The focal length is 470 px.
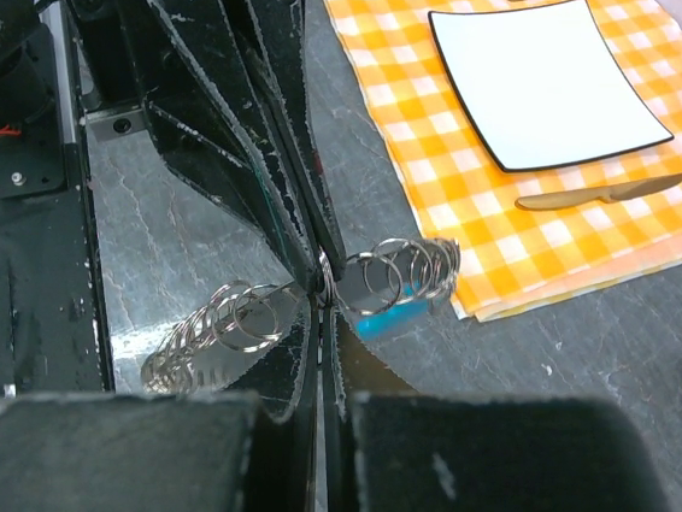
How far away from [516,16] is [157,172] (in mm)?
451

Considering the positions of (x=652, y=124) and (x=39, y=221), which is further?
(x=652, y=124)

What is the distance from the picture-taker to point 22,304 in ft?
1.20

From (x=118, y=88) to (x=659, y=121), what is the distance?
22.43 inches

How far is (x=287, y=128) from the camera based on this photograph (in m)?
0.13

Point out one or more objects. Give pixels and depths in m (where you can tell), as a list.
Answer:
- bright blue curved plastic segment (382, 318)
- orange-and-white checked cloth (391, 100): 0.494 m

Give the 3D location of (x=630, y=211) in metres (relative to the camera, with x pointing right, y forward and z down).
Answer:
(0.298, 0.488, -0.046)

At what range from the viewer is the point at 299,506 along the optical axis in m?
0.06

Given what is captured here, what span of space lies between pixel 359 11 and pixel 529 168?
0.875 feet

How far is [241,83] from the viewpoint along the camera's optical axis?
12.0cm

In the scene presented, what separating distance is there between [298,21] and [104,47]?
0.07m

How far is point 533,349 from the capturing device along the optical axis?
42.0cm

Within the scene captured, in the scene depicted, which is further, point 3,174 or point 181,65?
point 3,174

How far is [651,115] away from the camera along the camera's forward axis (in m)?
0.53

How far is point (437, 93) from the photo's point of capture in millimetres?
507

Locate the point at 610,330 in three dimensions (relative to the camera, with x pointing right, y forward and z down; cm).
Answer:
(24.8, 43.8, 6.9)

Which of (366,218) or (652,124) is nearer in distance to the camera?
(366,218)

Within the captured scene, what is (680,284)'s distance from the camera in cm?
46.9
